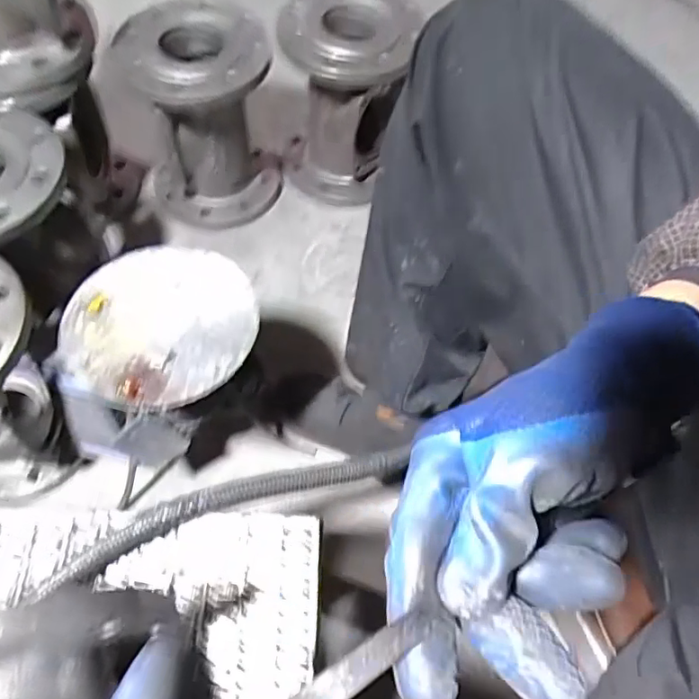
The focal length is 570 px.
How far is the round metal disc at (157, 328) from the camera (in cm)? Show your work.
Edge pixels: (59, 328), (259, 328)
True size ≈ 17.9 cm
Apparent size = 259 - 59 = 200 px
Depth = focal length · true size / apparent size = 570 · 17.9 / 200 = 51.0 cm
